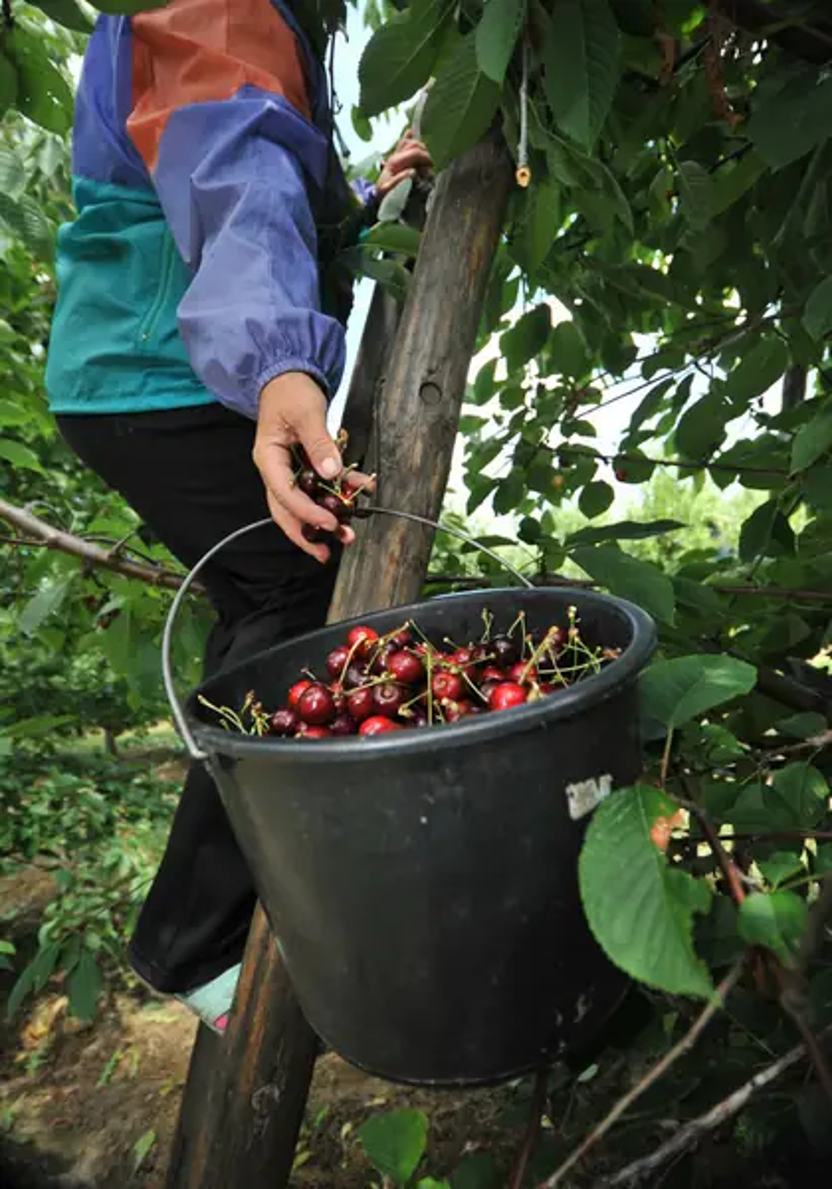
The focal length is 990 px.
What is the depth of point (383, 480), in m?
1.04
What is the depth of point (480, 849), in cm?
62.9
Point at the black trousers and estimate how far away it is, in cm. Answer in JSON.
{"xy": [248, 619], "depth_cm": 119.9}
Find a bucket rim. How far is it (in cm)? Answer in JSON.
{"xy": [448, 730], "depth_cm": 58.8}
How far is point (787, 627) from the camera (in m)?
1.31
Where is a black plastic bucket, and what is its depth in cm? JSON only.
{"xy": [436, 851], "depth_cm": 62.6}
